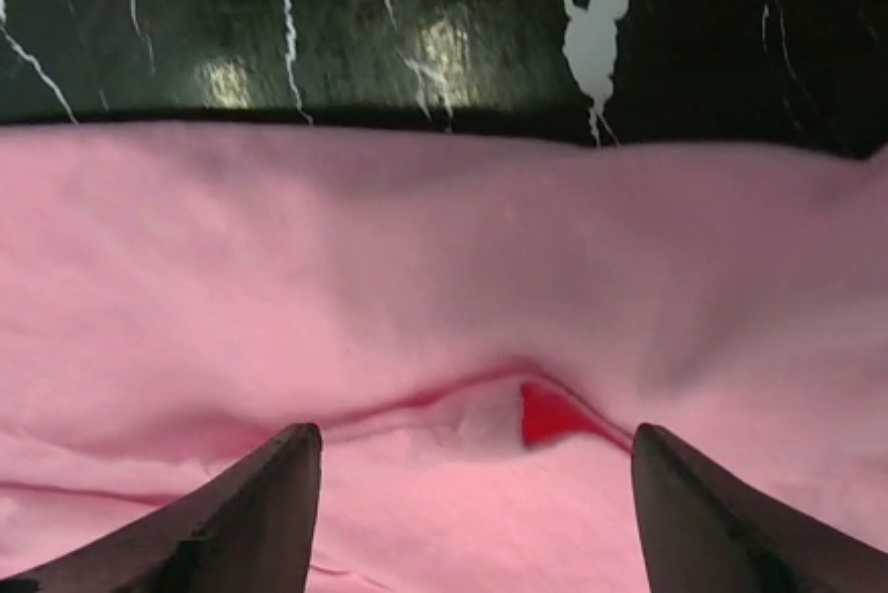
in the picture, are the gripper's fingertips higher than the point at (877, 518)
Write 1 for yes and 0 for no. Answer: 1
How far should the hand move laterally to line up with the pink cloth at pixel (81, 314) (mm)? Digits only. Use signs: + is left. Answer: 117
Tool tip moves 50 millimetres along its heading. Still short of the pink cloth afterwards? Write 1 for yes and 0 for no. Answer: 1
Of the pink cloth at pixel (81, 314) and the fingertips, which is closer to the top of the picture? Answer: the pink cloth at pixel (81, 314)
